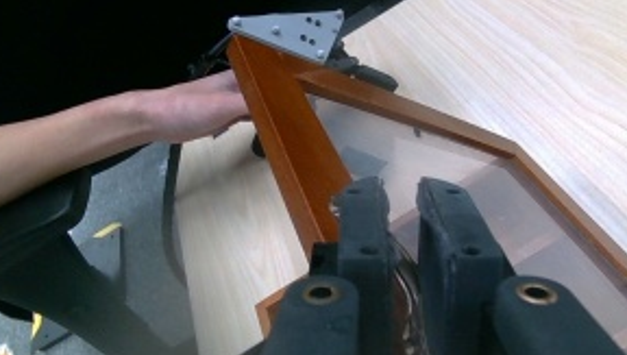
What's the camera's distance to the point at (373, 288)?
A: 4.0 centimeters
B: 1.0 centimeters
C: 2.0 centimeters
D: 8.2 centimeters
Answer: D
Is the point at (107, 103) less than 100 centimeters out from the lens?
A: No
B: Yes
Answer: B
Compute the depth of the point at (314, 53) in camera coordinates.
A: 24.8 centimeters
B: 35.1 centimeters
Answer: B
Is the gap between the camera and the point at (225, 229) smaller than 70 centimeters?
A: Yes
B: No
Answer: A
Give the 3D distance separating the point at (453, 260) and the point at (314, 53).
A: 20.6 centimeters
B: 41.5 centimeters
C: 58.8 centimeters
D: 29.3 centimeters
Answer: D
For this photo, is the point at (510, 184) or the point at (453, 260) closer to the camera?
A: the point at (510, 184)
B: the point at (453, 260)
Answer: B
